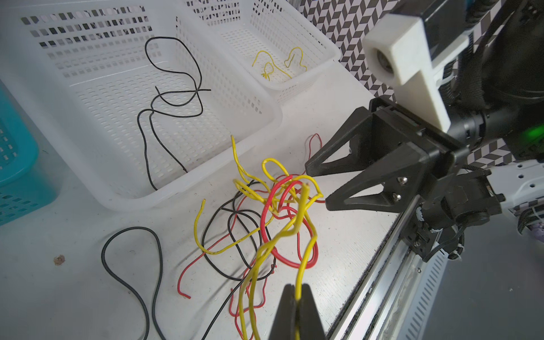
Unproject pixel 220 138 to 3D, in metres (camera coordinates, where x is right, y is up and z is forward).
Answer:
(-0.148, 0.087, 0.398)

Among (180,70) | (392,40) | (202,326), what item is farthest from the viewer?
(180,70)

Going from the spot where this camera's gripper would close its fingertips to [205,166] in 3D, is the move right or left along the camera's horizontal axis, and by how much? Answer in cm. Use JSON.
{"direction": "left", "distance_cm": 11.6}

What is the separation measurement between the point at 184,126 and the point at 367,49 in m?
0.362

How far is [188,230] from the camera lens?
307mm

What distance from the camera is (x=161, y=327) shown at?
24.6cm

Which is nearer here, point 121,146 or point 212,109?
point 121,146

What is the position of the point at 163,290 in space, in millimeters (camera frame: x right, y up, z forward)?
(-178, -138, 264)

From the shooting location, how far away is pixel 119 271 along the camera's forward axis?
0.846 ft

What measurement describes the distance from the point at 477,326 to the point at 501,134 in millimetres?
397

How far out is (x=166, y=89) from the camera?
1.342 ft

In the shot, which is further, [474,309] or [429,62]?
[474,309]

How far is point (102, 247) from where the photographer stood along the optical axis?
0.263 metres

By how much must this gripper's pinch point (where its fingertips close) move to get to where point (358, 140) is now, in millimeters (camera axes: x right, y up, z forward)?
(72, 95, 109)

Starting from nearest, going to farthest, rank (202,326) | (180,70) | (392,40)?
1. (392,40)
2. (202,326)
3. (180,70)

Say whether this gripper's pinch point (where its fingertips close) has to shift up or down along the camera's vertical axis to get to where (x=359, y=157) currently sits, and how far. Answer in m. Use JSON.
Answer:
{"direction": "up", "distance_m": 0.079}

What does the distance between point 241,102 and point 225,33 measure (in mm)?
339

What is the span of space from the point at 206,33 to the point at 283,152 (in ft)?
0.837

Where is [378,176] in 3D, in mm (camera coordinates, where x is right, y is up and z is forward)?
(72, 6, 157)

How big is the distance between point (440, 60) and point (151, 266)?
387mm

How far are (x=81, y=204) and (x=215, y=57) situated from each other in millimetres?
308

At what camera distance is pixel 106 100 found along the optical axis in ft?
1.156

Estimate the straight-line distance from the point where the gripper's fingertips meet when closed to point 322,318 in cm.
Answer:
27.3

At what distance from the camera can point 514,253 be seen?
0.496 metres

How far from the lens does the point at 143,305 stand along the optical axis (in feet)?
0.816

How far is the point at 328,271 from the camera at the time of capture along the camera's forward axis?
35.0 centimetres

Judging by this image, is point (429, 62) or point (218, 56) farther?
point (218, 56)
